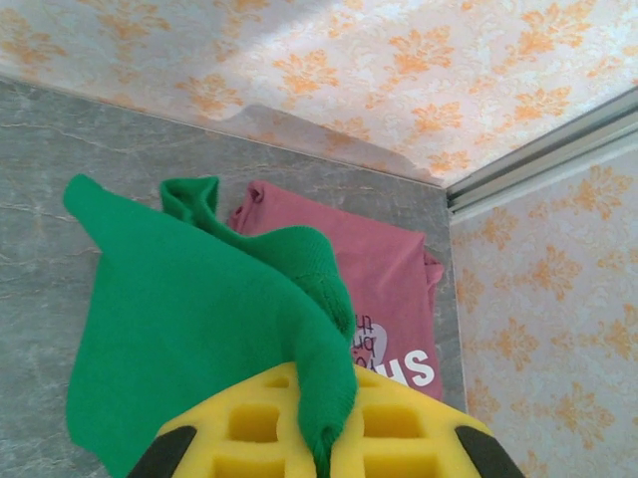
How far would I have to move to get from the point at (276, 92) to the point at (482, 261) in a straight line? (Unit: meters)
~0.338m
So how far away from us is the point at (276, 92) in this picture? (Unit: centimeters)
35.3cm, roughly.
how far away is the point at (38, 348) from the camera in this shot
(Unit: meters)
Looks like 0.277m.
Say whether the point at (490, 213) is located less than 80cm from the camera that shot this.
yep
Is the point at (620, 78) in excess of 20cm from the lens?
yep
